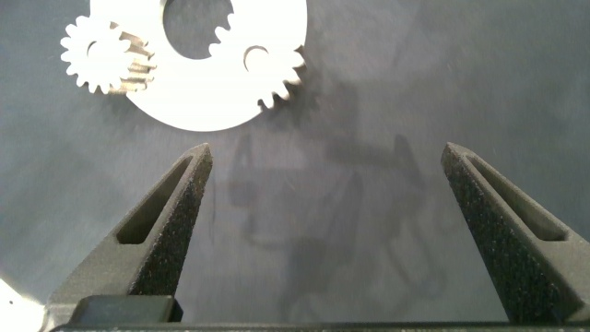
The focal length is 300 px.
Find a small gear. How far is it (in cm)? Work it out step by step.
Pixel: (107, 55)
Endpoints: (101, 89), (114, 23)
Span in pixels = sqrt((114 - 101)^2 + (89 - 23)^2) = 67 px
Actual span: about 3.8 cm
Depth = focal length * actual span / span in pixels = 300 * 3.8 / 67 = 17.0 cm
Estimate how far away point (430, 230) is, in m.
0.209
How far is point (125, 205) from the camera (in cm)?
22.6
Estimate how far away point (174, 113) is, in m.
0.199
